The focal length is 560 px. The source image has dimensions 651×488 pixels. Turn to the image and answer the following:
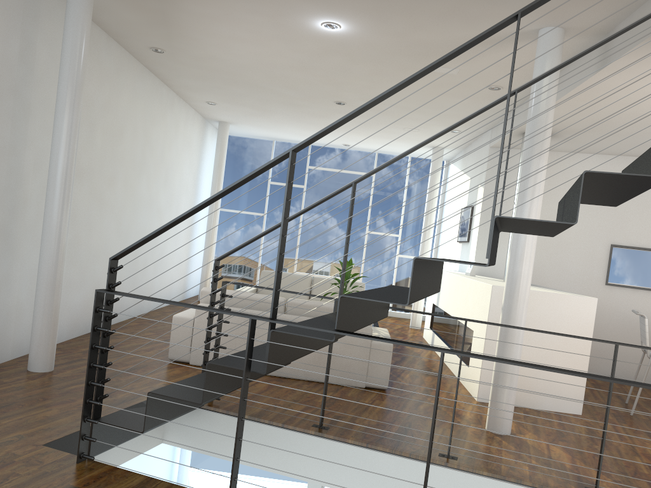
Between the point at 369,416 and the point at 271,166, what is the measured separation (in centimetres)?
187

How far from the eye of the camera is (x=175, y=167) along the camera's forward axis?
6.44 meters

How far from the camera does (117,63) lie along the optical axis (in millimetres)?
4635

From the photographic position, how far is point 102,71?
4.39 m

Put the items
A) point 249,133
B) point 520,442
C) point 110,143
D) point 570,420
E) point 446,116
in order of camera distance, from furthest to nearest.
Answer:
point 249,133
point 446,116
point 110,143
point 570,420
point 520,442

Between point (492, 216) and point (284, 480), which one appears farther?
point (284, 480)

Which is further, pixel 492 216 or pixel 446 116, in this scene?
pixel 446 116

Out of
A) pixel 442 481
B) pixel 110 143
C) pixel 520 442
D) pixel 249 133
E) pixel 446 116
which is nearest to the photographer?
pixel 442 481

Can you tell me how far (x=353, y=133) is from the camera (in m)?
7.17

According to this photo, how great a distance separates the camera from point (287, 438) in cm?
304

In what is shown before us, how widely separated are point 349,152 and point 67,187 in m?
5.51

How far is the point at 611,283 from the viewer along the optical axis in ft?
18.5

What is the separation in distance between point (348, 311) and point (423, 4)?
78.9 inches

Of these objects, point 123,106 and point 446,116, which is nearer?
point 123,106

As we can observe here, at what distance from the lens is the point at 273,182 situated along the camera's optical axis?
8472 mm

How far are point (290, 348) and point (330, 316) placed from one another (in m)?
0.40

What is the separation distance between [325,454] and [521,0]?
2.61m

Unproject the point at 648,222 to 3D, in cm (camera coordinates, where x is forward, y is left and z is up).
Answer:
(548, -314, 36)

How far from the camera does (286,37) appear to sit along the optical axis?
3.99 metres

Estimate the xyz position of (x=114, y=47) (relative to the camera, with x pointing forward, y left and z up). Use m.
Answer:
(4.55, 1.70, 1.70)

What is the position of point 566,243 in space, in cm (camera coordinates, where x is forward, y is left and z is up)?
(570, -244, 16)

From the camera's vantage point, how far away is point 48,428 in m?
2.59

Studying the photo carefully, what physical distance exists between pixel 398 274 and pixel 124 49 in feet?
16.6
